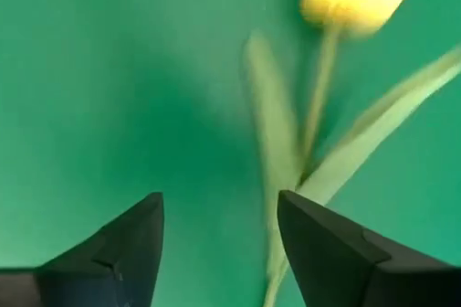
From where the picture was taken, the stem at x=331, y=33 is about 123 millimeters away.
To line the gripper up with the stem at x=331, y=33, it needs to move 48 millimeters to the right.
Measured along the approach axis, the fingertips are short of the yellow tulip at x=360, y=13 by 30 millimeters.
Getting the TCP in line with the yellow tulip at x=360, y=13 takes 54 millimeters to the right and 68 millimeters up.
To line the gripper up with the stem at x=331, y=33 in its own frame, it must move 61 millimeters up.
